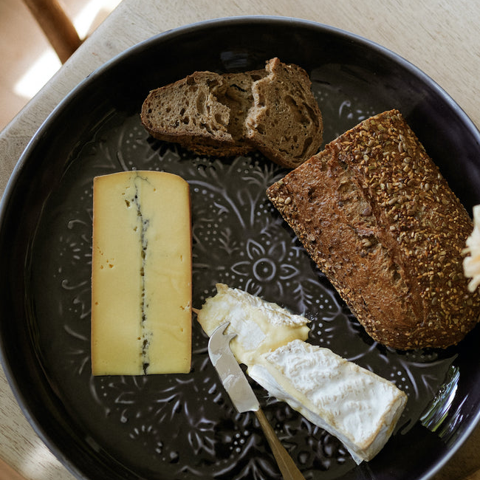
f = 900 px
the wedge of brie at pixel (306, 371) real-world length:
0.171 m
the wedge of brie at pixel (306, 371) measured width:
0.050 m
the wedge of brie at pixel (306, 371) depth (from camera):
0.680 m
viewer distance to the butter knife at pixel (251, 405):
0.677 m
